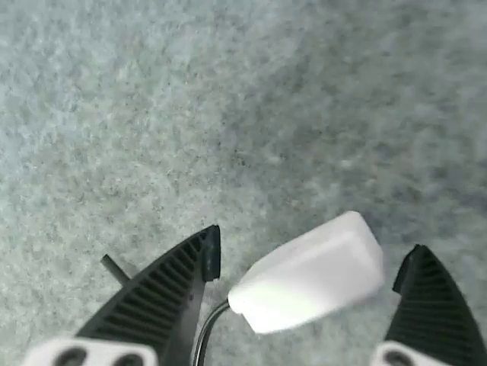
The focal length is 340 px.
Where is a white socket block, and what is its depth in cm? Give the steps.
Location: (312, 277)
Opposite edges: (262, 258), (297, 327)
Size in pixels = √((297 − 262)² + (327 − 258)²) = 77 px
Real size ≈ 2.6 cm
Depth = focal length × real size / size in pixels = 340 × 2.6 / 77 = 11.5 cm
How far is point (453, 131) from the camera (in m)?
0.118
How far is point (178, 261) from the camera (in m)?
0.100
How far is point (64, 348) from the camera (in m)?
0.070
